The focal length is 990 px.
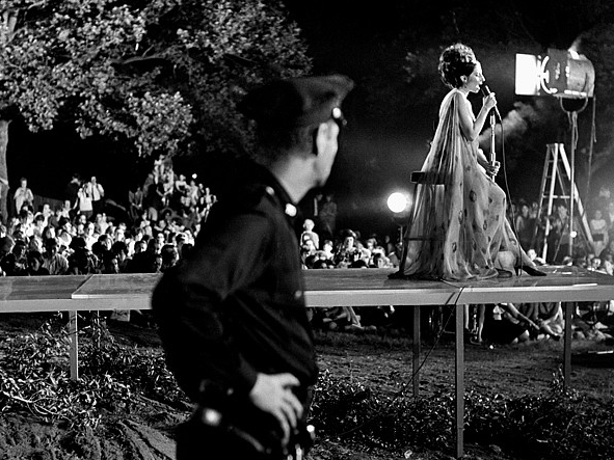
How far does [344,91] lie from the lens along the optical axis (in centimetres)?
288

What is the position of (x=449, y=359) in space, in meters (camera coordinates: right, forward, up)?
(1.59, 11.11, -1.45)

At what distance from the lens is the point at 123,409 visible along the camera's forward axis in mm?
7234

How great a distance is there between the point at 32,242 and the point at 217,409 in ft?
37.1

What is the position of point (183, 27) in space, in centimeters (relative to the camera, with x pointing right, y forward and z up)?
(-271, 2162, 444)

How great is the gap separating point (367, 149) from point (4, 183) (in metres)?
9.13

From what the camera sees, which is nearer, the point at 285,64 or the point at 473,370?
the point at 473,370

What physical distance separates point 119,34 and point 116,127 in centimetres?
206

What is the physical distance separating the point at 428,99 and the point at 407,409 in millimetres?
15152

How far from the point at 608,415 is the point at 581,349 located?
188 inches

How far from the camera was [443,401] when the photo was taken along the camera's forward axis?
8282 millimetres

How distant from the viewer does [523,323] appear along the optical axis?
12823 millimetres

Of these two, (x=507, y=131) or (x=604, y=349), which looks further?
(x=507, y=131)

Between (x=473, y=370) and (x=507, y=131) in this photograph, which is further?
(x=507, y=131)

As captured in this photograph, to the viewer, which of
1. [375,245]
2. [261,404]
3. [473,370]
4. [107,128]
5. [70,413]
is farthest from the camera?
[107,128]

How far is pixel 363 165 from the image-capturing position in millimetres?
25469

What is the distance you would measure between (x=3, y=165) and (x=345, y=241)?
1085 cm

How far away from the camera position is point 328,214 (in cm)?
2109

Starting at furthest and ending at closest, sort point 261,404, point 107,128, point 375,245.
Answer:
point 107,128
point 375,245
point 261,404

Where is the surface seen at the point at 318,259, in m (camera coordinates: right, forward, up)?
(0.15, 12.92, -0.38)

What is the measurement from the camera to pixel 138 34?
1945 centimetres

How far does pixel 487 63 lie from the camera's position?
67.4ft

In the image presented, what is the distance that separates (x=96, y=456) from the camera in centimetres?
619
